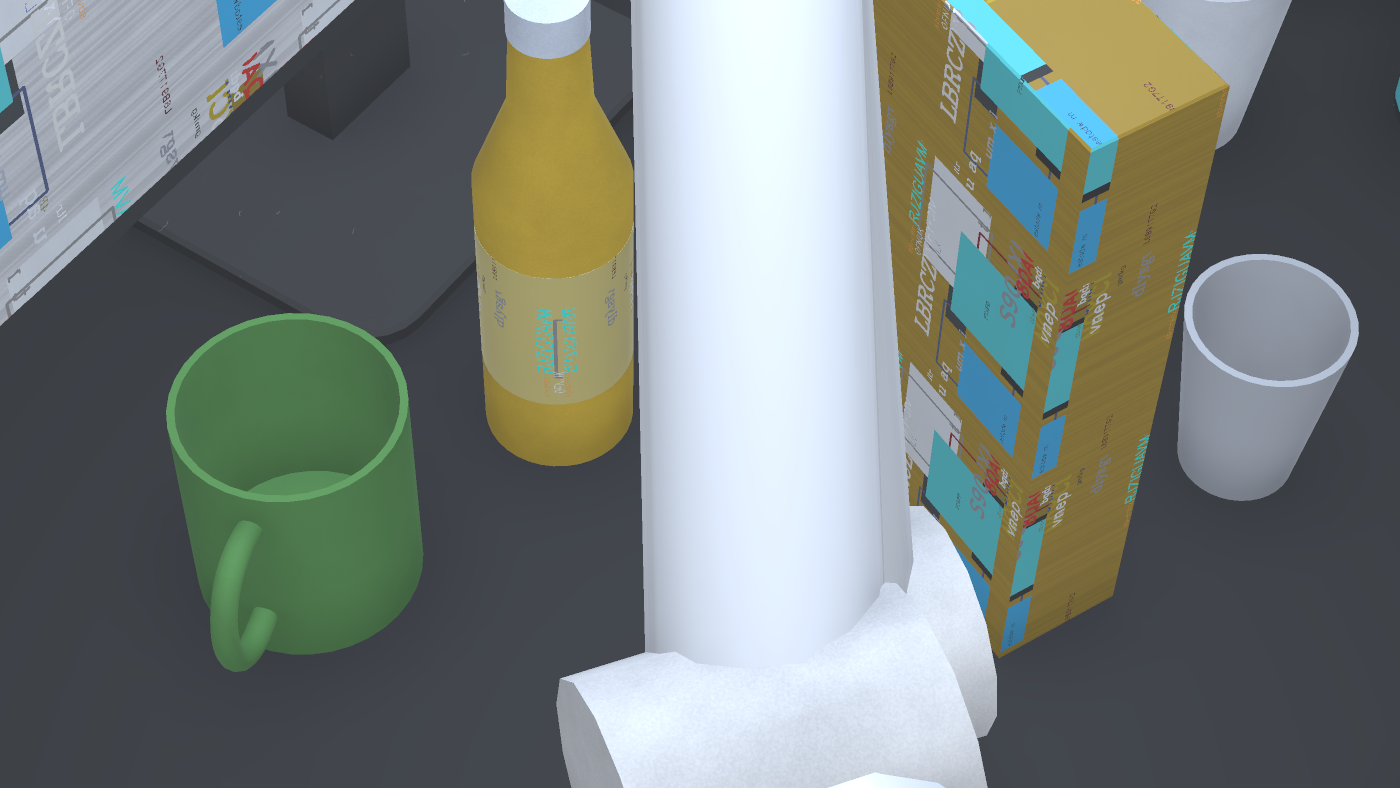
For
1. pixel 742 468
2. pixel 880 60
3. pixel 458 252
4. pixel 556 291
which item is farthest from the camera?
pixel 458 252

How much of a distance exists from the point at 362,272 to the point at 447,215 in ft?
0.15

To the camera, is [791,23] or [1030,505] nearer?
[791,23]

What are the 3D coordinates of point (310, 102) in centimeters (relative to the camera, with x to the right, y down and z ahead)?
(-16.7, -12.5, 124.6)

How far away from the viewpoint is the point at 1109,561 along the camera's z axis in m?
1.10

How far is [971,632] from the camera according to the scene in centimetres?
95.0

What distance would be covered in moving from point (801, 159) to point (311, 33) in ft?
1.54

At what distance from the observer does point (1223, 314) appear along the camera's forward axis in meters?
1.14

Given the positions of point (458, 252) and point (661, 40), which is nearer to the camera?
point (661, 40)

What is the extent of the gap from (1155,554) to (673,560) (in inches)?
17.16

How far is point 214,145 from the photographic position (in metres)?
1.16

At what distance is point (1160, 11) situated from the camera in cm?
120.3

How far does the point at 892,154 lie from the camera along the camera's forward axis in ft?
3.29

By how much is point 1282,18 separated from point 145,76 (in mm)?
473

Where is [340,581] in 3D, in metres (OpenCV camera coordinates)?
(-0.133, 0.069, 1.072)

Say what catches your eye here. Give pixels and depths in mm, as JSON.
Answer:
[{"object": "mug", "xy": [292, 439], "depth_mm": 1135}, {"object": "box", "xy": [1037, 275], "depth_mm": 950}]

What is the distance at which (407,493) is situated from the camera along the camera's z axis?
3.529ft

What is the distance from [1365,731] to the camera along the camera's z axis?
1.09m
